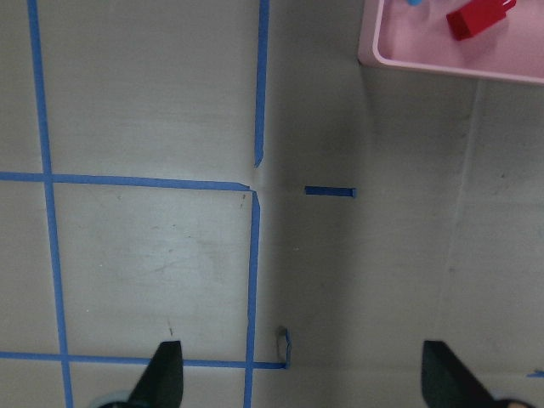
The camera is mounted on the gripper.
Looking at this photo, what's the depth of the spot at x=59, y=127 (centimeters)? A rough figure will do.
Close to 44 centimeters.
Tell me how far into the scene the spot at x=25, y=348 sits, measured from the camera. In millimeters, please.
Roughly 509 millimeters from the viewpoint.
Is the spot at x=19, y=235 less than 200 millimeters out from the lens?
no
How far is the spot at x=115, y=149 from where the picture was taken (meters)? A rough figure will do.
Looks like 0.45 meters.
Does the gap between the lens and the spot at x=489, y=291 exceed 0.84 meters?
no
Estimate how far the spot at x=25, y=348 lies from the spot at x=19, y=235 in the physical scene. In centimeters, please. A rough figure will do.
My estimate is 15 centimeters.
